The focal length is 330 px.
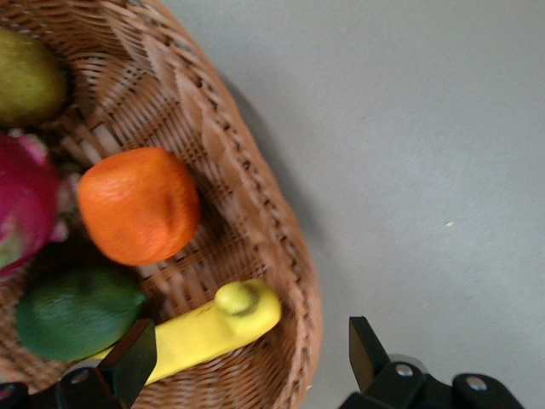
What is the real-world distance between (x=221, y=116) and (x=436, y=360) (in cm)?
25.0

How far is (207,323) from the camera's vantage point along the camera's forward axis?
218mm

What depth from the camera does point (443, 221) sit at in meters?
0.24

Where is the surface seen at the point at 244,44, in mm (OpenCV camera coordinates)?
(-21, -113, 230)

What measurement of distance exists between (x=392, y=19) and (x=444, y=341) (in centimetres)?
24.1

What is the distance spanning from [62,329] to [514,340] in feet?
1.07

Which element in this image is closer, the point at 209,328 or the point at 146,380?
the point at 146,380

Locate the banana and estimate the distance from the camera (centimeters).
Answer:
(214, 327), 21.4 centimeters

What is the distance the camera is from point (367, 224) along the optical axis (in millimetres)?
247

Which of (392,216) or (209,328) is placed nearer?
(209,328)

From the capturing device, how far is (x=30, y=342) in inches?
8.61

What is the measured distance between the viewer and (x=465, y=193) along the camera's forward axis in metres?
0.23

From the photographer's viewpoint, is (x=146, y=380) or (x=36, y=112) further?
(x=36, y=112)

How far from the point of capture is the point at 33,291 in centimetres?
22.1

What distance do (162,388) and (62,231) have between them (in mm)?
144

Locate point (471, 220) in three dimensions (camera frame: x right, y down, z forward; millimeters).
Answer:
(143, 10, 237)

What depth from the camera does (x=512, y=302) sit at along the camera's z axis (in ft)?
0.81

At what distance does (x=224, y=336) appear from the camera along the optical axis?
0.21m
